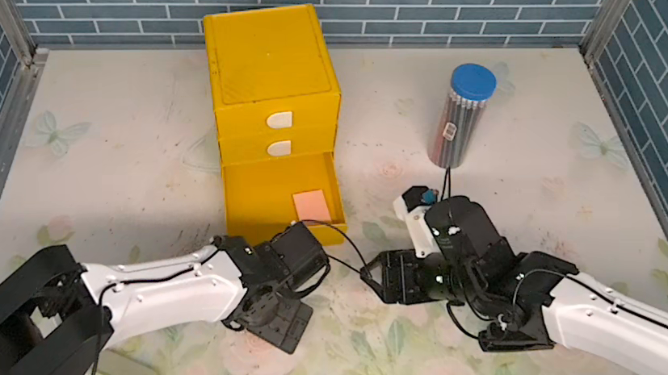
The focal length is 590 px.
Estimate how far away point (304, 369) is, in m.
0.836
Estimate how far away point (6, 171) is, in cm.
106.0
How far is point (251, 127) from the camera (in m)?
0.888
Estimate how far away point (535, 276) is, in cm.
62.1
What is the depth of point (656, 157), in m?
1.076
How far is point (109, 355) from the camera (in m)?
0.825
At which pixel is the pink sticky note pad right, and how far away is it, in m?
(312, 204), 0.984 m
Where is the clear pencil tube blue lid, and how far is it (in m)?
(472, 84), 0.919 m
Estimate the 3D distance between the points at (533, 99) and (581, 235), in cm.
29.5
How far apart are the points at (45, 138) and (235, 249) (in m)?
0.598
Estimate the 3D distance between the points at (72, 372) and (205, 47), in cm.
56.5
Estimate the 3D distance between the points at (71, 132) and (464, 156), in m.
0.711
